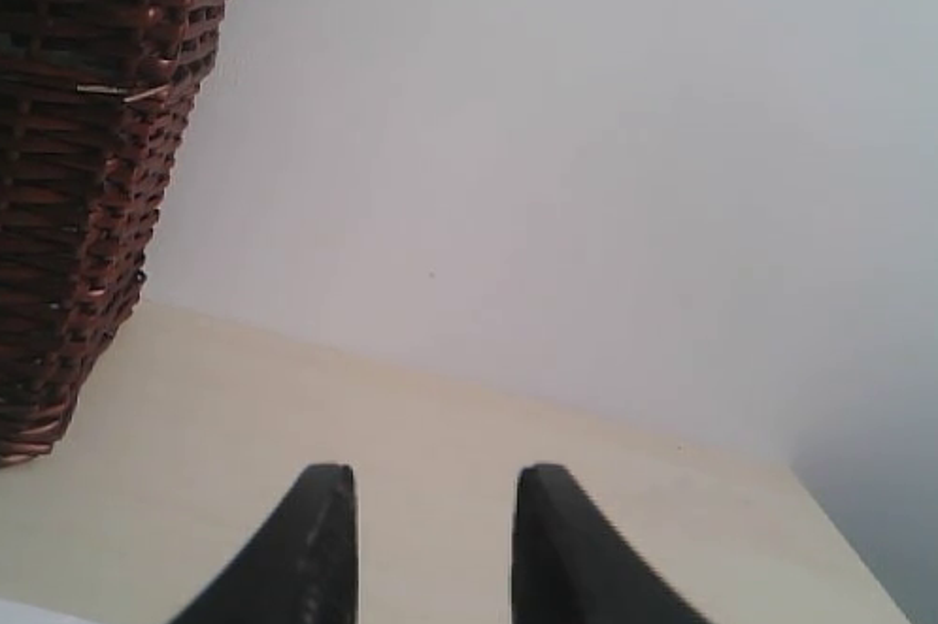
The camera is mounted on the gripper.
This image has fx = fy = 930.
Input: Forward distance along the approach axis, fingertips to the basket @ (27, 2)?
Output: 11.8 inches along the approach axis.
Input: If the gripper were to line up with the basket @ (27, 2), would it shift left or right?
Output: I'd say left.
